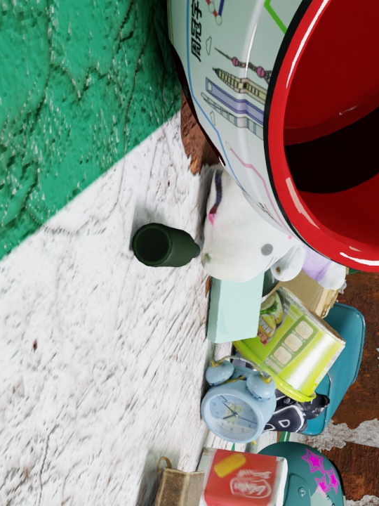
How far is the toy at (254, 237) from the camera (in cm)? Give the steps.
Edges: (211, 180), (343, 286)
True span ≈ 18.4 cm
Span in the image = √((343 - 211)² + (286 - 180)²) = 169 px
Focal length ≈ 640 px
Distance from the camera = focal length · true span / span in the image = 640 · 18.4 / 169 = 69.7 cm
